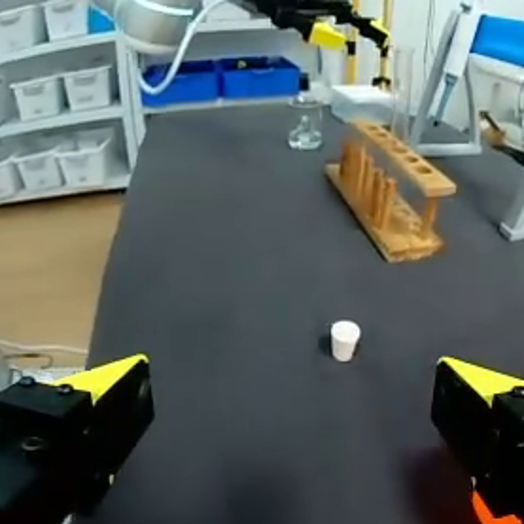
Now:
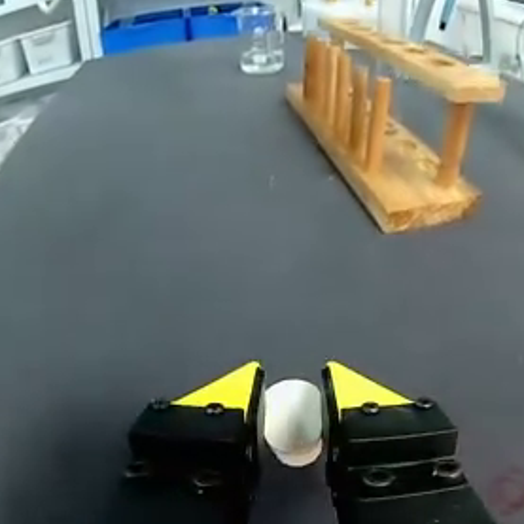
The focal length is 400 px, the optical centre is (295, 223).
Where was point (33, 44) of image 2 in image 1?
[75, 83]
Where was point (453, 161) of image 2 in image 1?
[428, 224]
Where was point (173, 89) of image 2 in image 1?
[241, 159]
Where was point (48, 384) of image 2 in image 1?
[219, 331]
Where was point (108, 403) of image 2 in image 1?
[256, 336]
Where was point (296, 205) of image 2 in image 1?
[339, 247]
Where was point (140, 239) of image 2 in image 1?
[253, 262]
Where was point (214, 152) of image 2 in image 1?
[285, 212]
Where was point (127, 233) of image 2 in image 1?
[244, 258]
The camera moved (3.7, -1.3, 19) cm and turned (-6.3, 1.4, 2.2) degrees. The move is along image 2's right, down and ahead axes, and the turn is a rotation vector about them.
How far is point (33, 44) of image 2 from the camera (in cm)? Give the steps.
Match in image 1: (75, 83)
Lens distortion: too large to triangulate
Depth ≈ 152.8 cm
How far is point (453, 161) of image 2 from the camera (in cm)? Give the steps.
Match in image 1: (428, 224)
Lens distortion: too large to triangulate
Depth ≈ 22.2 cm
